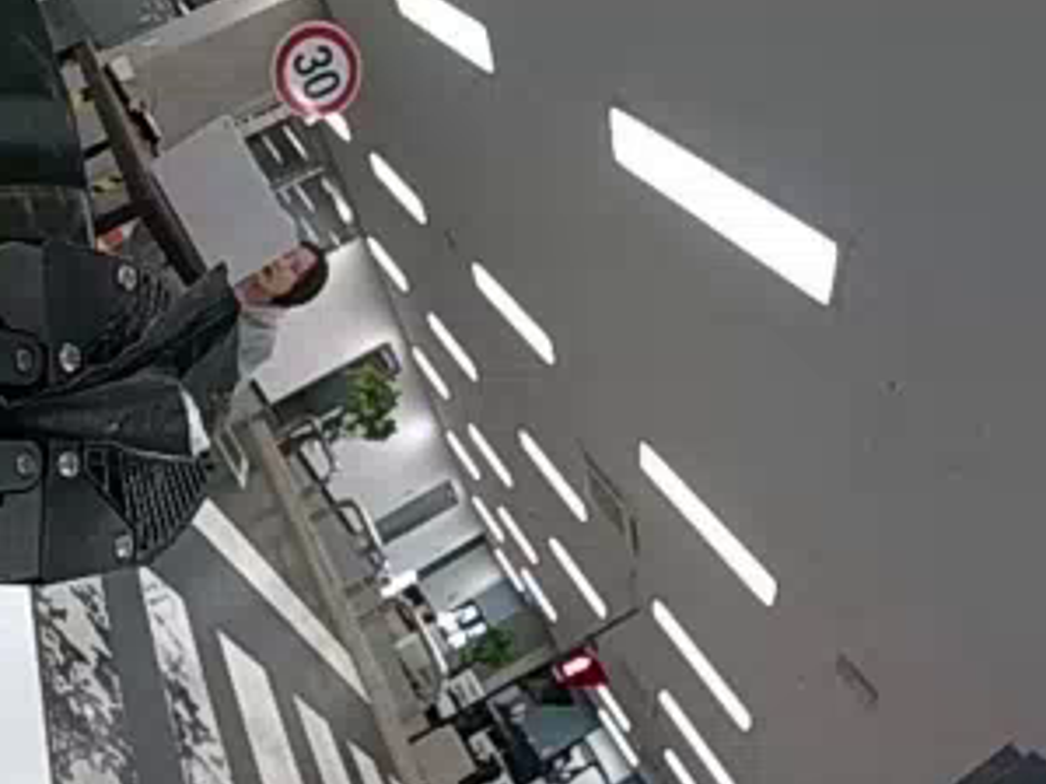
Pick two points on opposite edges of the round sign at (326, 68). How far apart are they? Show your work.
Physical size ≈ 43.8 cm
Opposite edges: (274, 68), (362, 68)
Size in pixels = 362 - 274 = 88 px
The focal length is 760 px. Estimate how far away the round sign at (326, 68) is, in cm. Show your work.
Distance from the camera = focal length × physical size / size in pixels = 760 × 43.8 / 88 = 378.3 cm
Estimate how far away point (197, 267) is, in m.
1.90
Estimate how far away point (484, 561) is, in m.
8.40
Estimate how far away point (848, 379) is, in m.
2.78
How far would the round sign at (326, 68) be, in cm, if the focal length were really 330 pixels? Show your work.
Distance from the camera = focal length × physical size / size in pixels = 330 × 43.8 / 88 = 164.2 cm
